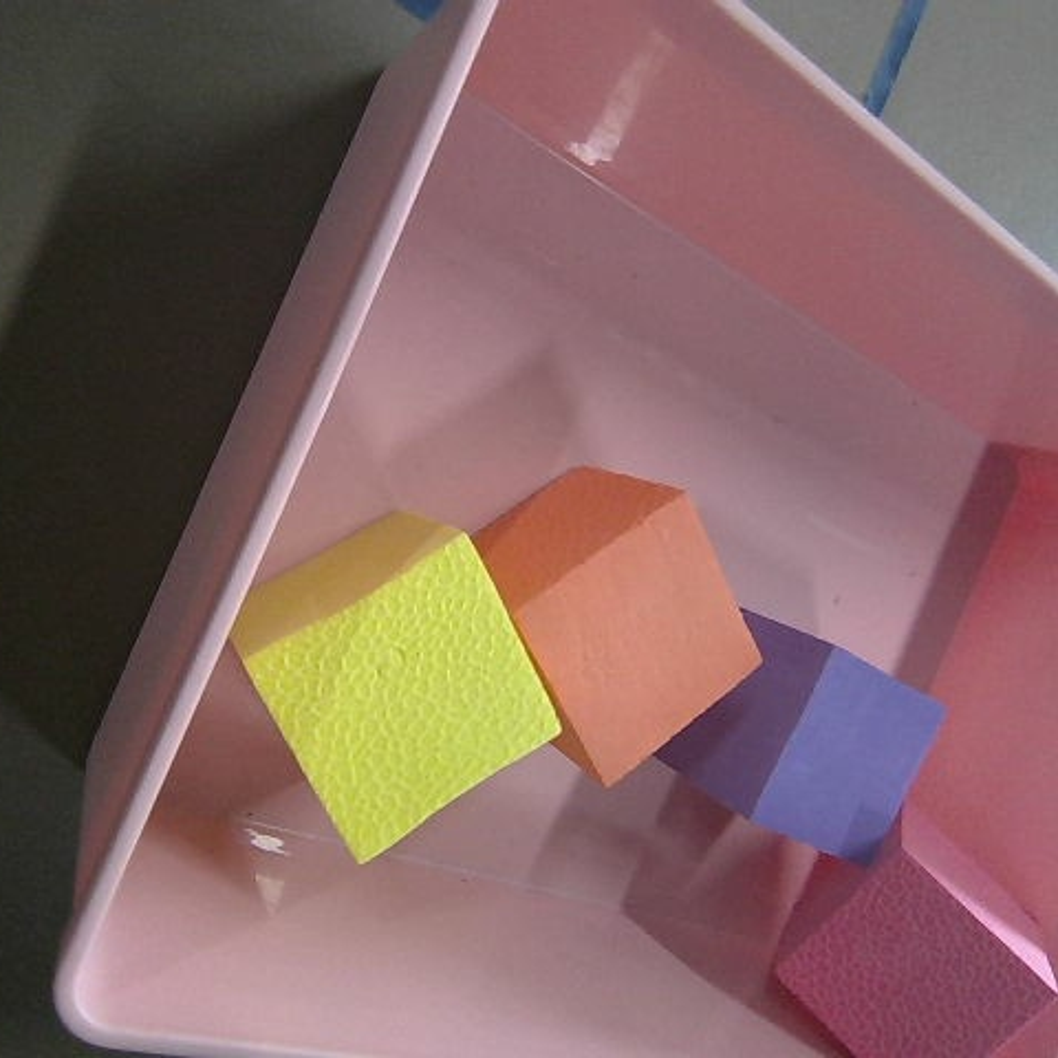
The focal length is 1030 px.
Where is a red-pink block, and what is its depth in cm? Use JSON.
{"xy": [911, 953], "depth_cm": 32.3}
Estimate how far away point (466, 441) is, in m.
0.314
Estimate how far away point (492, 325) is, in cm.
31.1
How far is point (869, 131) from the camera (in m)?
0.237
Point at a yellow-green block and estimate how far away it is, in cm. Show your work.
Location: (391, 671)
Opposite edges: (287, 737), (505, 613)
Size in pixels = √((505 - 287)² + (737 - 613)²) = 251 px
Physical size ≈ 6.0 cm
Depth = focal length × physical size / size in pixels = 1030 × 6.0 / 251 = 24.6 cm
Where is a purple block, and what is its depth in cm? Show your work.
Location: (812, 750)
Opposite edges: (758, 822), (844, 651)
Size in pixels = √((844 - 758)² + (822 - 651)²) = 191 px
Physical size ≈ 5.9 cm
Depth = focal length × physical size / size in pixels = 1030 × 5.9 / 191 = 31.8 cm
